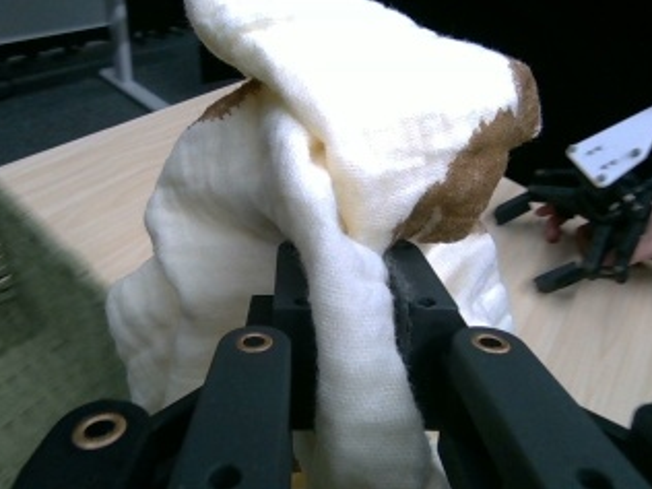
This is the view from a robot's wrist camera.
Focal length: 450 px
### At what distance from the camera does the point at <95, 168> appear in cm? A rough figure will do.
44

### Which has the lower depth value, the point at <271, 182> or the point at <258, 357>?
point at <258, 357>

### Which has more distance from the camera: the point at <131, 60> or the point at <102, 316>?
point at <131, 60>

